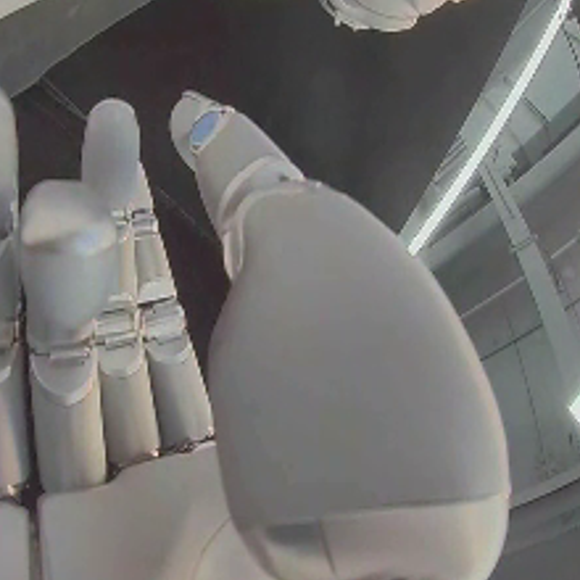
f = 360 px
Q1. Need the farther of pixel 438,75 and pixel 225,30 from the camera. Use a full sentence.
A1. Between pixel 438,75 and pixel 225,30, the one lying at greater depth is pixel 438,75.

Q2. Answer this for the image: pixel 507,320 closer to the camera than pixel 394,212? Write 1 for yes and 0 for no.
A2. 0

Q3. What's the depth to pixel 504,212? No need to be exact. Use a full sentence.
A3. The scene depth at pixel 504,212 is 2.3 m.

